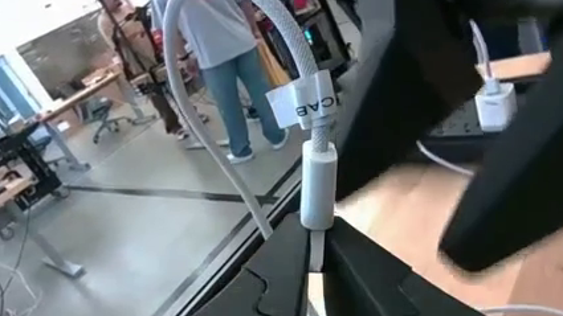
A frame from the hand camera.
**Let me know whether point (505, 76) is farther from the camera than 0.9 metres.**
no

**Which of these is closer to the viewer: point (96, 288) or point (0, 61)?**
The nearer one is point (96, 288).

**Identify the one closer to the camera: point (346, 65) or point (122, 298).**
It's point (122, 298).

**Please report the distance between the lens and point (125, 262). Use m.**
Estimated at 2.72 metres.

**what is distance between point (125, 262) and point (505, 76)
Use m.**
Just about 2.61 metres.

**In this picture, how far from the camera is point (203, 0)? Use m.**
The depth is 2.68 metres.

